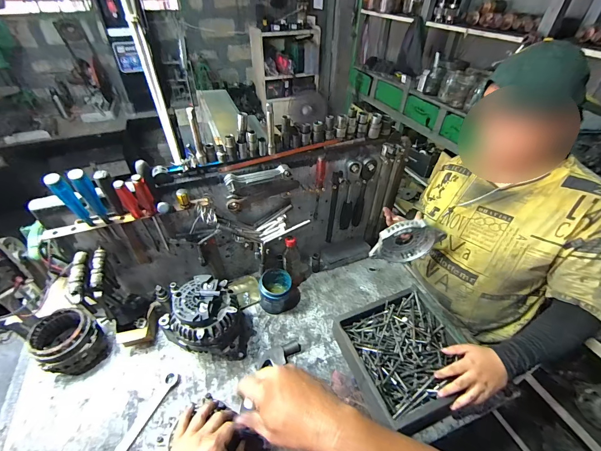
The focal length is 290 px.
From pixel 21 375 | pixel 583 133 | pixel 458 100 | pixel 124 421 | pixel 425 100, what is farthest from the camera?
pixel 425 100

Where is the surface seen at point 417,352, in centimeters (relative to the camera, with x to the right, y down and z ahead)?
(27.1, 29.6, 68.0)

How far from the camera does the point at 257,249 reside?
830 mm

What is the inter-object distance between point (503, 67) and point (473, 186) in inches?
11.43

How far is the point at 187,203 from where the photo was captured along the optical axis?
660mm

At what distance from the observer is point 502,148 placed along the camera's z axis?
2.143ft

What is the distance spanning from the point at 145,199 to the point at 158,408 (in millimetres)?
472

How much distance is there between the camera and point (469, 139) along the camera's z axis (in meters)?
0.695

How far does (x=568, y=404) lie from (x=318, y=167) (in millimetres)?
1273

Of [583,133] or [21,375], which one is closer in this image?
[21,375]

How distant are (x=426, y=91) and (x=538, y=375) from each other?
1.411 m

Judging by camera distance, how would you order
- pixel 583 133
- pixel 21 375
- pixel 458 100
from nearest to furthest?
pixel 21 375 < pixel 583 133 < pixel 458 100

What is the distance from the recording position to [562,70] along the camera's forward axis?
1.804ft

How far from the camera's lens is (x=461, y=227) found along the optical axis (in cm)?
77.4

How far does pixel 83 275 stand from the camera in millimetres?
637

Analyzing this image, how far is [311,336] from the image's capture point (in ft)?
2.631

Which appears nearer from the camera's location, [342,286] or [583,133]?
[342,286]

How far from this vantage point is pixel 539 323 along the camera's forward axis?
0.658 metres

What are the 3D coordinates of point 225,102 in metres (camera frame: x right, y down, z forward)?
(-0.293, -0.479, 1.144)

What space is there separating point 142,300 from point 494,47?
190.8 cm

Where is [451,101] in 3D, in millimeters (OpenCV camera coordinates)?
(744, -609, 1445)

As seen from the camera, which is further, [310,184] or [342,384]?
[310,184]

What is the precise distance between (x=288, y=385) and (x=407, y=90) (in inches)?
69.45
